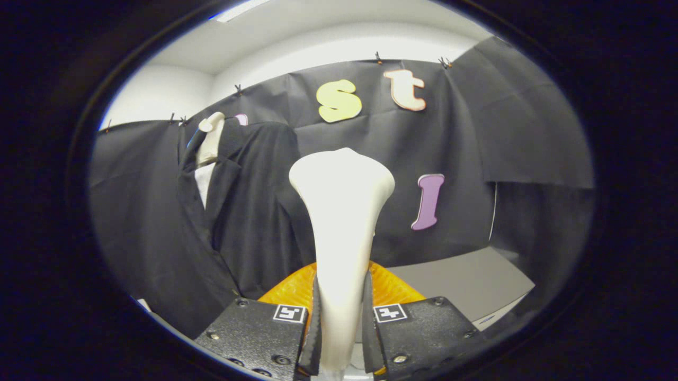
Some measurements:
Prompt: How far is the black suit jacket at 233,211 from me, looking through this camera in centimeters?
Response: ~29.5 cm

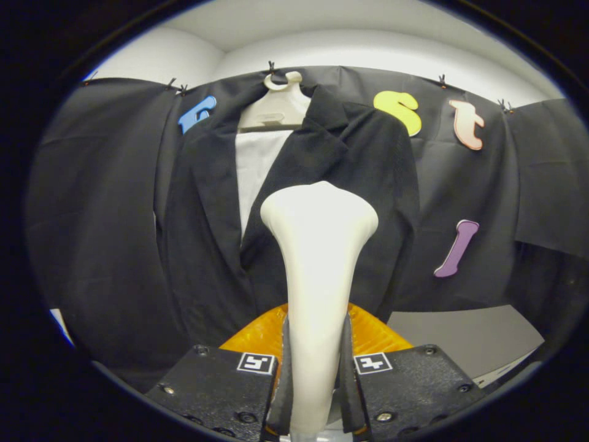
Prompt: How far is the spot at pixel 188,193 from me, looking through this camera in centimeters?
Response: ~27.5 cm

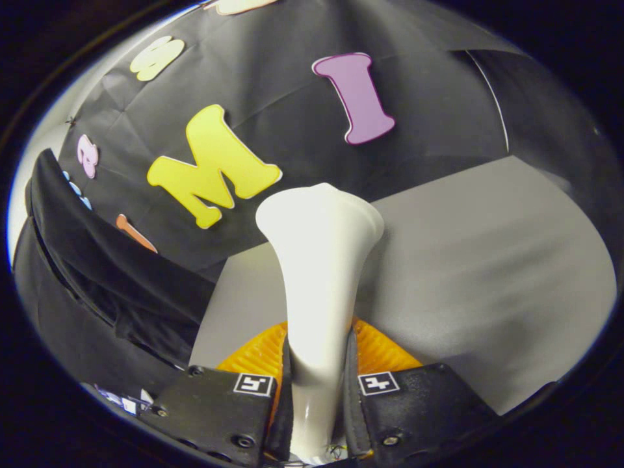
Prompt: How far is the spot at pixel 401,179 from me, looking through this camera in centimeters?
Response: ~56.3 cm

